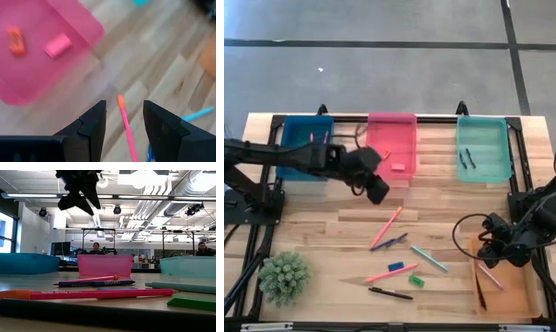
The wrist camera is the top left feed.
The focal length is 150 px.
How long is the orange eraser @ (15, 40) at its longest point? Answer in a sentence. The longest side of the orange eraser @ (15, 40) is approximately 5 cm.
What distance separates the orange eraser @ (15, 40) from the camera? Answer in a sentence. The distance between the lens and the orange eraser @ (15, 40) is 26 cm.
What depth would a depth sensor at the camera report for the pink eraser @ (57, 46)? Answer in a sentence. The camera's distance to the pink eraser @ (57, 46) comes out to 28 cm.
